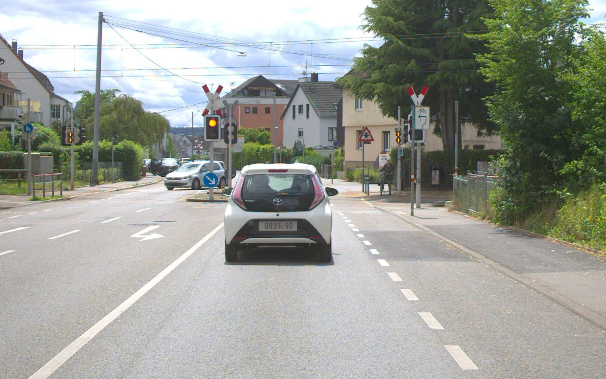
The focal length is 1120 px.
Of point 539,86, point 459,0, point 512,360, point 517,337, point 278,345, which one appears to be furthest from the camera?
point 459,0

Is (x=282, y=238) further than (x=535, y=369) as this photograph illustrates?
Yes

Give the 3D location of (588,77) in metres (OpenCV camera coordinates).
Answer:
(5.46, -2.13, 21.53)

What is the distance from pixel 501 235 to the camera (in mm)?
22518

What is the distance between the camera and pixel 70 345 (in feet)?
30.3

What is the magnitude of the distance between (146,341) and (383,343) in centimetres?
200

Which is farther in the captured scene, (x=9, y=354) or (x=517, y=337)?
(x=517, y=337)

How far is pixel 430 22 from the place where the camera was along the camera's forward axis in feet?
180

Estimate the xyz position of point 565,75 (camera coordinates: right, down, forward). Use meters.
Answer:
(5.60, -2.42, 24.00)

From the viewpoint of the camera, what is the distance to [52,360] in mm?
8478

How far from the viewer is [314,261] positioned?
671 inches

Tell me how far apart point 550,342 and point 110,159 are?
235 feet

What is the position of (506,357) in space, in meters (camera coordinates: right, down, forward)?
(1.60, 1.31, 8.87)

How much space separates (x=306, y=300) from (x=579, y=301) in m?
2.96

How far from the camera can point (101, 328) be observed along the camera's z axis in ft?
33.2

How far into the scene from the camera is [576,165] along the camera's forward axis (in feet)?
80.3

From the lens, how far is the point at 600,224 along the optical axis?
18910 millimetres

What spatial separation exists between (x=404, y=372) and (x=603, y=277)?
6865mm

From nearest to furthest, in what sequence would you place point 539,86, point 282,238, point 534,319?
1. point 534,319
2. point 282,238
3. point 539,86

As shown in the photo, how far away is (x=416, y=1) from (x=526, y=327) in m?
43.7

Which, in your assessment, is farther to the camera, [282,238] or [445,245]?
[445,245]

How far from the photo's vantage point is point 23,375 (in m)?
7.90

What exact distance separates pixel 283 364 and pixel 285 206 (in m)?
7.82
